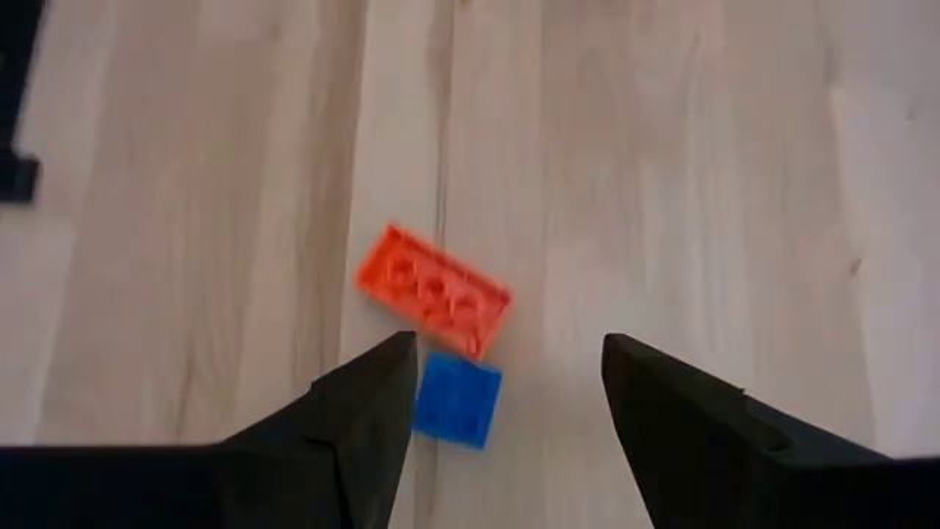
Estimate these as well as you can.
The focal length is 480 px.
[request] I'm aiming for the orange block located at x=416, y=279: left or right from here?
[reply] Left.
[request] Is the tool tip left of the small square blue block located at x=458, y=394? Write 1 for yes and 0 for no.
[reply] 0
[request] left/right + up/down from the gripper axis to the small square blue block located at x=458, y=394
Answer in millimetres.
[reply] Left: 17 mm and down: 62 mm.
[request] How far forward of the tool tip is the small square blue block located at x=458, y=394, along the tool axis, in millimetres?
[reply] 69 mm.
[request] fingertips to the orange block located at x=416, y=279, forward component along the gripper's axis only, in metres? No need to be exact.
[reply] 0.10 m.
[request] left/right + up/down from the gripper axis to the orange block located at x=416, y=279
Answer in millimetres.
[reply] Left: 36 mm and down: 22 mm.
